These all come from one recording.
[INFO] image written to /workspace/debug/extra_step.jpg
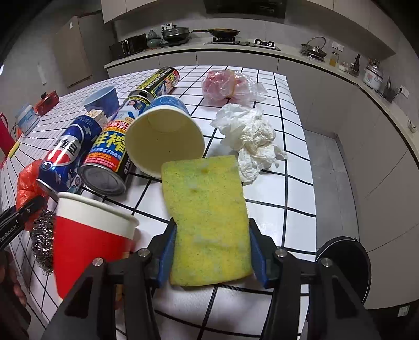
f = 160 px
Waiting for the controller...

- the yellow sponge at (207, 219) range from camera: 11.0 centimetres
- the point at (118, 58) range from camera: 137.7 centimetres
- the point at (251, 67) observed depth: 117.3 centimetres
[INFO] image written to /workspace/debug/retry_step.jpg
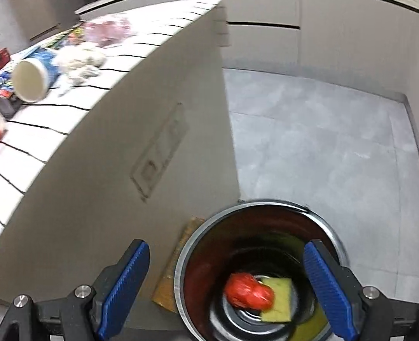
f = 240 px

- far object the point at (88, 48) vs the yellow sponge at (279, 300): the yellow sponge at (279, 300)
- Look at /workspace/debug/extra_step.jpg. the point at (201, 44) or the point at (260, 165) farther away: the point at (201, 44)
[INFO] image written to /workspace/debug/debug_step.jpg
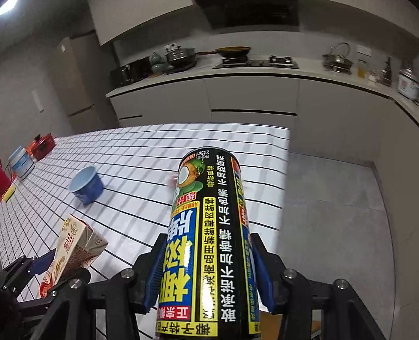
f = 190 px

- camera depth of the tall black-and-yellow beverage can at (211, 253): 7.8 centimetres
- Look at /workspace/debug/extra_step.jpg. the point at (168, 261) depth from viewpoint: 8.3 centimetres
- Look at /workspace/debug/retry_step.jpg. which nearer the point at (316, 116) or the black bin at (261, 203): the black bin at (261, 203)
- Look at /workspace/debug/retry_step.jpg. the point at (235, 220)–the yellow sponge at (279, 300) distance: 22.3 centimetres
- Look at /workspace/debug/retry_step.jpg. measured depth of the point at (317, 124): 132.4 centimetres
